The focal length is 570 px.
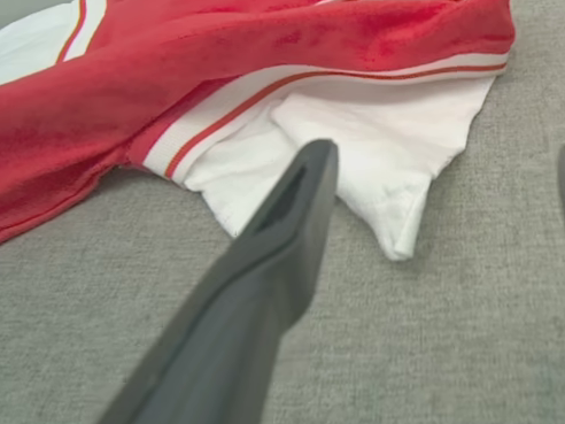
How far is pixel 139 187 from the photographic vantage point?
0.25 metres

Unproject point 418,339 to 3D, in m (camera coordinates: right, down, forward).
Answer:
(0.037, 0.036, 0.159)

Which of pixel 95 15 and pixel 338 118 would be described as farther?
pixel 95 15

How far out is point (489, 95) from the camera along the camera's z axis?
21.4 cm

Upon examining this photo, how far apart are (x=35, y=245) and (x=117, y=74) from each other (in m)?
0.07

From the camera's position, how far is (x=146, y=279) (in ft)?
0.69

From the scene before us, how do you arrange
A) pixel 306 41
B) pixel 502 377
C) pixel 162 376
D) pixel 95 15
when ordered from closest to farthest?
pixel 162 376 < pixel 502 377 < pixel 306 41 < pixel 95 15

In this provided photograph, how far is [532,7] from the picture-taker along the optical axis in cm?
25.2

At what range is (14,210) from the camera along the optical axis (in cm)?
24.8

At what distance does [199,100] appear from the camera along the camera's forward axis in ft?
0.77

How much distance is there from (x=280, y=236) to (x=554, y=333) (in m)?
0.10

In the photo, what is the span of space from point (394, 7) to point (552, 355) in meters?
0.14

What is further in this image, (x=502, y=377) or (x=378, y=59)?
(x=378, y=59)

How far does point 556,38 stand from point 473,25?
0.06m

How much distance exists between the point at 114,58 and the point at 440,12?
12.0cm

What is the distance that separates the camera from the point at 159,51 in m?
0.22

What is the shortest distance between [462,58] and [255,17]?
0.08 m

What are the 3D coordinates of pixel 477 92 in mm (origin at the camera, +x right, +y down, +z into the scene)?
(77, -48, 215)

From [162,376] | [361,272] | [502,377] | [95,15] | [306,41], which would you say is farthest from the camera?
[95,15]

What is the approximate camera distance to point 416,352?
0.16 m

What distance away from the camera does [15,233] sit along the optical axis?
249 mm

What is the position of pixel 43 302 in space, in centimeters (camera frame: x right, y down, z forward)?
(-7.6, 2.9, 22.2)

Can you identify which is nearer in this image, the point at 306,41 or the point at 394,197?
the point at 394,197
